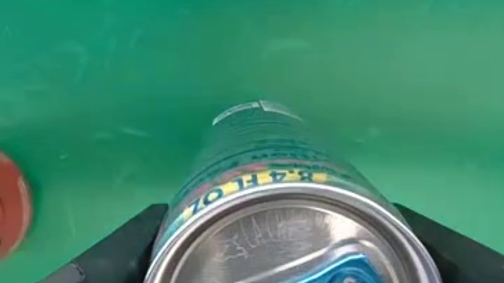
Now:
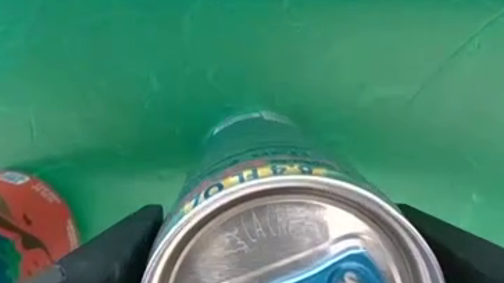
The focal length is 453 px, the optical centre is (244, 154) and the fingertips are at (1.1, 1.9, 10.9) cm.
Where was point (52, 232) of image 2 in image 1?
[4, 183]
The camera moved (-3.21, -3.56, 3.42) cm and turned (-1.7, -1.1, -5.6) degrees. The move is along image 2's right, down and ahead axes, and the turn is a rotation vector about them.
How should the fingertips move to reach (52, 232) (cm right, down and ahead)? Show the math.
Match in image 1: (4, 183)
Lens distortion: small
Corrected for the turn = (4, 183) rotated by (1.7, 1.1, 5.6) degrees = (14, 146)
Disparity in y = 146 - 232 = -86 px
Pixels from centre = 146 - 154 = -8 px
Depth = (focal length * move down - pixels from centre * move ahead) / disparity = (453 * (-3.56) - (-8) * 3.42) / (-86) = (-1612.68 - (-27.36)) / (-86) = -1585.32 / (-86) = 18.4 cm
Right of the camera = (x - centre x) * depth / focal length = (52 - 244) * 18.4 / 453 = -7.8 cm
Down from the camera = (y - centre y) * depth / focal length = (232 - 154) * 18.4 / 453 = 3.2 cm
From the fingertips = (right, down, depth) - fingertips = (-7.8, 3.2, 18.4) - (1.1, 1.9, 10.9) = (-8.9, 1.3, 7.5) cm
Between the fingers? no
